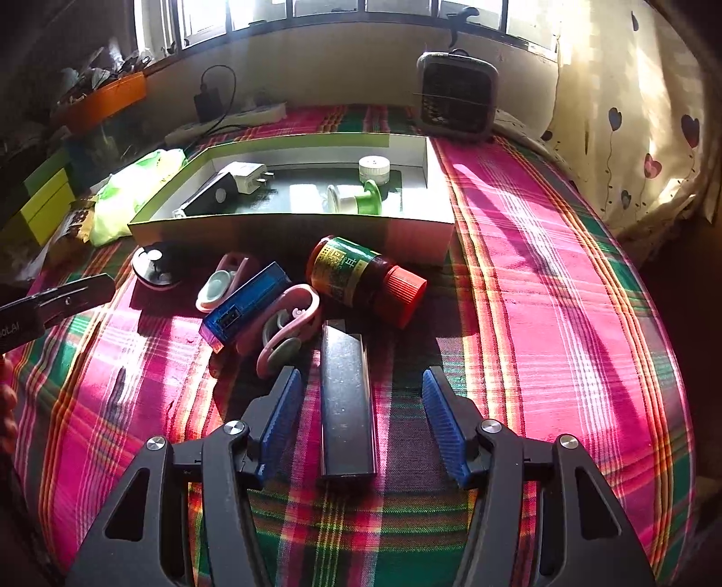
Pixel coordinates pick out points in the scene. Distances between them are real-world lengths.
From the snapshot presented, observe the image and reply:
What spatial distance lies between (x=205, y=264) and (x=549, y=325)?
23.4cm

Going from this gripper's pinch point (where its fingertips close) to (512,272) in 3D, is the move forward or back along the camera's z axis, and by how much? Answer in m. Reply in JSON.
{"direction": "forward", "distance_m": 0.040}

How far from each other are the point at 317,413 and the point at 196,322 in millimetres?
93

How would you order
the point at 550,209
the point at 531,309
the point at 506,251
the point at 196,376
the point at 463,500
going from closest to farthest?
the point at 463,500, the point at 196,376, the point at 531,309, the point at 506,251, the point at 550,209

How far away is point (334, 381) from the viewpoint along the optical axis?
113mm

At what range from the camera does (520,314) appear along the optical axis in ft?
0.486

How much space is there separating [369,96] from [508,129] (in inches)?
11.06

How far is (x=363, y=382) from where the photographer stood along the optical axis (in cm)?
11.4

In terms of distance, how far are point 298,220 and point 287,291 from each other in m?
0.044

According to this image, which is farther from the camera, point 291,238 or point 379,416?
point 291,238

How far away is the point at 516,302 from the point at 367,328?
0.094 metres

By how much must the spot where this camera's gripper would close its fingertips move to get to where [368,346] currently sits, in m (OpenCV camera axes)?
(0.004, -0.015, 0.009)

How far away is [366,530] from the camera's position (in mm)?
84

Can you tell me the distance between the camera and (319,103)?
466 millimetres

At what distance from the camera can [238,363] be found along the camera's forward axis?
13.2 cm

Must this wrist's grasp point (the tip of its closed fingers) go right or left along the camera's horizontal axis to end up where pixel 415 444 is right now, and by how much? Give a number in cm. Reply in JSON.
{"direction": "right", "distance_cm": 2.3}

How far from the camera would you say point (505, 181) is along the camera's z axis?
25.6 centimetres

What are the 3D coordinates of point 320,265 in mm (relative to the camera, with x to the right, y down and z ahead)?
(-19, -18, 133)

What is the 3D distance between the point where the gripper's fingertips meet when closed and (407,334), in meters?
0.034

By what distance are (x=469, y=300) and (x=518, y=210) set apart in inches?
5.45

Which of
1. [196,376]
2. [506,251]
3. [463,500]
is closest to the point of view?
[463,500]

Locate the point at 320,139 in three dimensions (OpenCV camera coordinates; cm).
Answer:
(-3.9, -16.3, 24.2)

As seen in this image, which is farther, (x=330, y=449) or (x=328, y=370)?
(x=328, y=370)

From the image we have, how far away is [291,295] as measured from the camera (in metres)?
0.137

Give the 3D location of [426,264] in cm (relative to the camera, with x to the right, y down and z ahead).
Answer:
(4.2, -2.4, 17.0)

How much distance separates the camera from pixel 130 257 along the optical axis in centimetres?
18.8
